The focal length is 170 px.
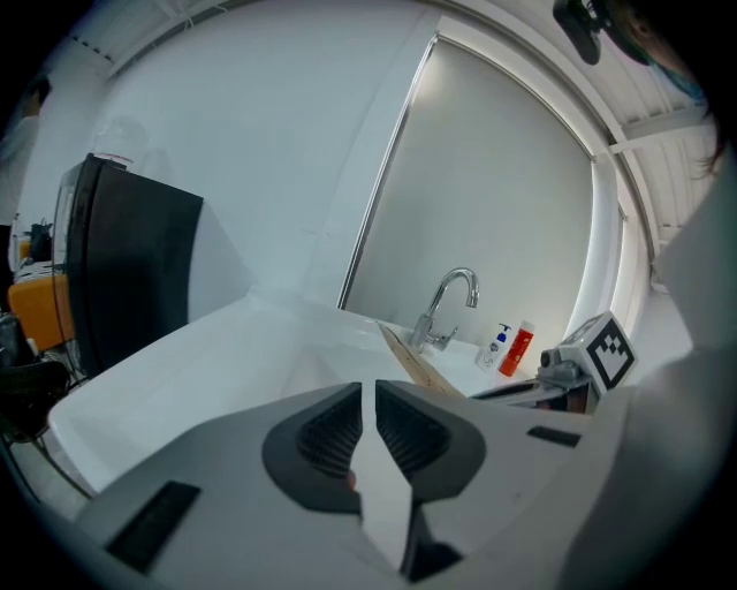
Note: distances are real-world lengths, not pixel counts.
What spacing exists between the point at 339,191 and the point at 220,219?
0.375 metres

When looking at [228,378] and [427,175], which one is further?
[427,175]

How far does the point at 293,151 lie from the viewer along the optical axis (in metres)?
0.397

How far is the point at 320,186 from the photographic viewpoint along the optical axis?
427 mm

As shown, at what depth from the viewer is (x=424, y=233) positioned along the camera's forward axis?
628 mm

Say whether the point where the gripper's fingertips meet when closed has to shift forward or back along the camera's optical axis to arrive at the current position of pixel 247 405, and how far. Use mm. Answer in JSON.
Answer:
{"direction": "forward", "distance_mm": 65}

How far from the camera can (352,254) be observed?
47.0cm

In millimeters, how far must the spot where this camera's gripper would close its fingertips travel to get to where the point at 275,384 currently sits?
213

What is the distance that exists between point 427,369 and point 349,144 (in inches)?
22.92

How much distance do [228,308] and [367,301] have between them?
1.484ft

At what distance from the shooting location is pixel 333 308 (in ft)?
1.600

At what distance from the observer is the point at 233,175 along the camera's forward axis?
389 mm

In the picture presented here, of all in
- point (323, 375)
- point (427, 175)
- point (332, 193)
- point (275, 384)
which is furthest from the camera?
point (427, 175)

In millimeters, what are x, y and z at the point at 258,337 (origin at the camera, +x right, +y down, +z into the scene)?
(-225, 84, 315)

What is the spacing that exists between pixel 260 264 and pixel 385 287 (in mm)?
428

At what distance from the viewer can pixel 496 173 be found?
597mm

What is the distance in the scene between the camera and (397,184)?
58.8cm

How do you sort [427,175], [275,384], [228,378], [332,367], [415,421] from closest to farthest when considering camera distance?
1. [415,421]
2. [228,378]
3. [275,384]
4. [332,367]
5. [427,175]

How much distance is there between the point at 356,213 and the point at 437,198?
1.226ft

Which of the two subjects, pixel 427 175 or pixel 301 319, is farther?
pixel 427 175

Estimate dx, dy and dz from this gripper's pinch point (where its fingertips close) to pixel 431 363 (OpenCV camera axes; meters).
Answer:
(0.167, 0.138, 0.346)

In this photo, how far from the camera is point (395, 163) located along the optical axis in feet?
1.876

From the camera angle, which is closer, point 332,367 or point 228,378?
point 228,378

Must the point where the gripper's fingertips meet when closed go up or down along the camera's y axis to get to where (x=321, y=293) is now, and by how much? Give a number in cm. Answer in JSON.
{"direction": "up", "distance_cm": 6.0}

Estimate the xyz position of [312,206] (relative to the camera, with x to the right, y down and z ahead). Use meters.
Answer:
(-0.154, -0.245, 0.435)

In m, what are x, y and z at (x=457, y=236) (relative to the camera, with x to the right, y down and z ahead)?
(0.359, -0.239, 0.640)

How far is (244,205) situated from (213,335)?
0.385 metres
